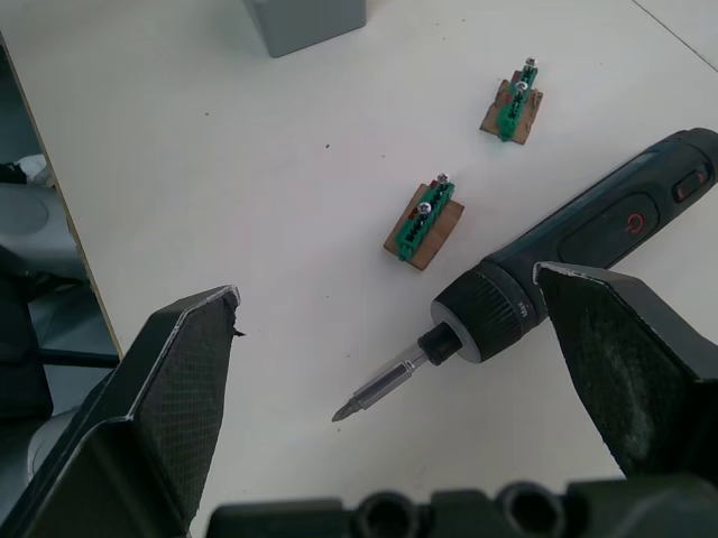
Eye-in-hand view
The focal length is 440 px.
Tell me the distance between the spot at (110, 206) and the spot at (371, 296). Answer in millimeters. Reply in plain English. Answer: Measured point to point, the spot at (110, 206) and the spot at (371, 296) are 161 millimeters apart.
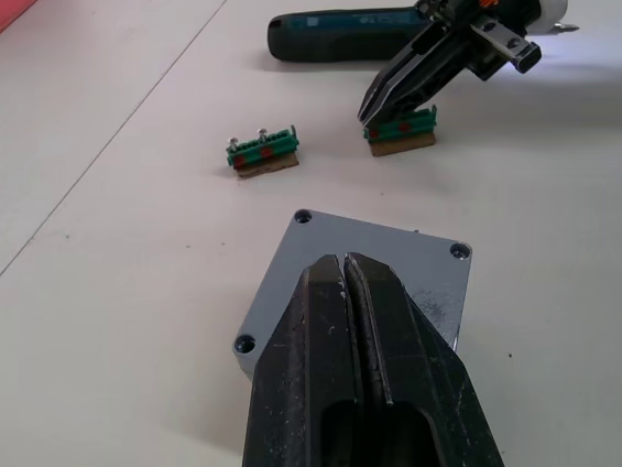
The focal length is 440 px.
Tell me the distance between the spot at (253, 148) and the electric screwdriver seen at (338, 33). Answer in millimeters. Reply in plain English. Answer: Measured point to point, the spot at (253, 148) and the electric screwdriver seen at (338, 33) are 124 millimeters apart.
